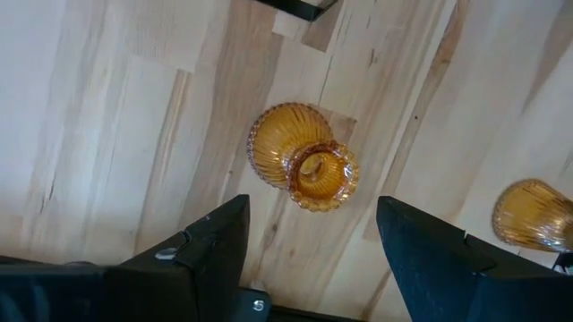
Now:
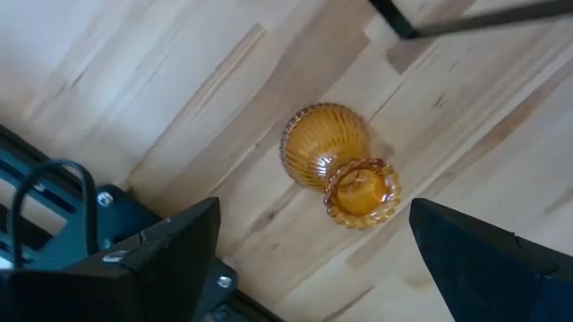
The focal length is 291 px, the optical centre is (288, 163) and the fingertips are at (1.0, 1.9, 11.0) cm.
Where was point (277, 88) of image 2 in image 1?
[223, 115]
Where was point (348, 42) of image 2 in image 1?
[264, 46]
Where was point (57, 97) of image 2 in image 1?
[42, 210]
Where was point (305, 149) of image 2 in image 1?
[270, 157]
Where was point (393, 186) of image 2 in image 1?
[346, 157]
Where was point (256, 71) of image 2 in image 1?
[198, 109]
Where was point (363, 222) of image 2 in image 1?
[335, 200]
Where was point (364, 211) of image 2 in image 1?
[335, 189]
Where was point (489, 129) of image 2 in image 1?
[431, 60]
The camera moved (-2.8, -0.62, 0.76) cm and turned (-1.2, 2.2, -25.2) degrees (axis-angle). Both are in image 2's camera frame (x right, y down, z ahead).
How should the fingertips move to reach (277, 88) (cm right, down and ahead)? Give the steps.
In image 1: (223, 115)
Lens distortion: small
Without the rotation = (223, 115) rotated by (1.2, -2.2, 25.2) degrees = (240, 83)
Parallax in x = 240 − 277 = -37 px
Pixels from centre = 240 − 288 = -48 px
Depth = (focal length × move right − pixels from centre × move ahead) ÷ parallax = (291 × (-2.8) − (-48) × 0.76) ÷ (-37) = (-814.8 − (-36.48)) ÷ (-37) = -778.32 ÷ (-37) = 21.0 cm
Right of the camera = (x − centre x) × depth ÷ focal length = (277 − 288) × 21.0 ÷ 291 = -0.8 cm
Down from the camera = (y − centre y) × depth ÷ focal length = (88 − 163) × 21.0 ÷ 291 = -5.4 cm
From the fingertips = (right, down, depth) − fingertips = (-0.8, -5.4, 21.0) − (1.0, 1.9, 11.0) = (-1.8, -7.3, 10.0) cm
Between the fingers? no
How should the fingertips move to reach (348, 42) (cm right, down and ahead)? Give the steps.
In image 1: (264, 46)
Lens distortion: small
Without the rotation = (264, 46) rotated by (1.2, -2.2, 25.2) degrees = (307, 37)
Parallax in x = 307 − 348 = -41 px
Pixels from centre = 307 − 288 = 19 px
Depth = (focal length × move right − pixels from centre × move ahead) ÷ parallax = (291 × (-2.8) − 19 × 0.76) ÷ (-41) = (-814.8 − 14.44) ÷ (-41) = -829.24 ÷ (-41) = 20.2 cm
Right of the camera = (x − centre x) × depth ÷ focal length = (348 − 288) × 20.2 ÷ 291 = 4.2 cm
Down from the camera = (y − centre y) × depth ÷ focal length = (42 − 163) × 20.2 ÷ 291 = -8.4 cm
From the fingertips = (right, down, depth) − fingertips = (4.2, -8.4, 20.2) − (1.0, 1.9, 11.0) = (3.2, -10.3, 9.2) cm
Between the fingers? no
